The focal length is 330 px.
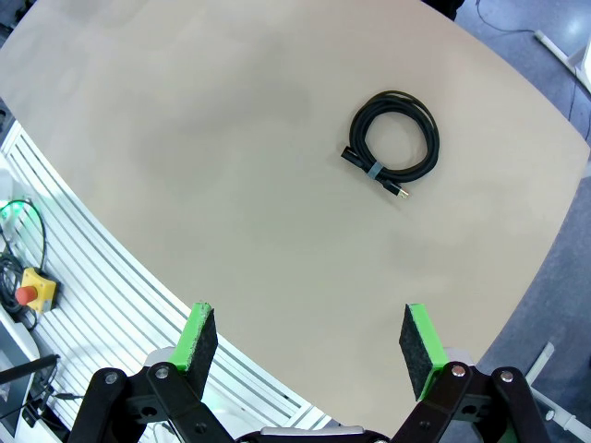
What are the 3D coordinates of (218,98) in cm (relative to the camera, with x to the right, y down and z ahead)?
(-11.2, -18.6, 44.8)

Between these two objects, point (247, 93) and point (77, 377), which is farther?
point (77, 377)

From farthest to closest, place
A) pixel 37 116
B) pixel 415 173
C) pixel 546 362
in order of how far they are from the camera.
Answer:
pixel 546 362, pixel 37 116, pixel 415 173

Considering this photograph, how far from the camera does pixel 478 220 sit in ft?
1.35

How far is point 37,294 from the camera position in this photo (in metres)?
0.55

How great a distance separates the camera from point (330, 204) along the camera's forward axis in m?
0.43

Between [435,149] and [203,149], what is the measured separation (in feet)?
1.02

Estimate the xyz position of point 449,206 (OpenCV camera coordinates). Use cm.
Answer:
(20.3, -2.9, 41.7)

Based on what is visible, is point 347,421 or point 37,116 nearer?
point 347,421

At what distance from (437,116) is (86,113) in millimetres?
554

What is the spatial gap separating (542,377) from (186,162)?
1.72 m

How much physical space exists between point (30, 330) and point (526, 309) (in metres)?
1.78

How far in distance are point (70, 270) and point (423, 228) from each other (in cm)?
68.7

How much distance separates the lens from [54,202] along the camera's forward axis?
24.36 inches

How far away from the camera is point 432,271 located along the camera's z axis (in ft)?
1.36

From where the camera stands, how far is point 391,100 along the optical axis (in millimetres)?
411

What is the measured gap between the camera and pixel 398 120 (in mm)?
428

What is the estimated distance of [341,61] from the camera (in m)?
0.44

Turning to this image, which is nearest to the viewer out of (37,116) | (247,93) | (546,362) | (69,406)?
(247,93)

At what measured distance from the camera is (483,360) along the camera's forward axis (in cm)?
122.1

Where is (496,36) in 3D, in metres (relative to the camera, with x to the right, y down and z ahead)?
(1.005, -0.967, 1.281)

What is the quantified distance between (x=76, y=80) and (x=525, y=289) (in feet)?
2.68

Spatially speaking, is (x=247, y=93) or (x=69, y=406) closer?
(x=247, y=93)
